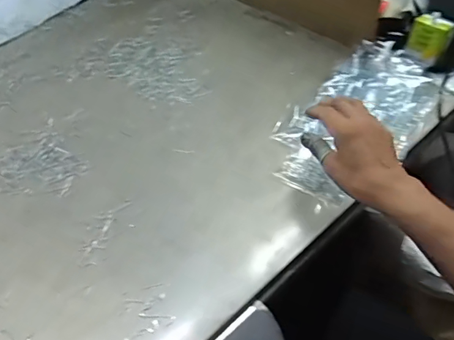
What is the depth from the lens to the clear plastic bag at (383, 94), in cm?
62.2
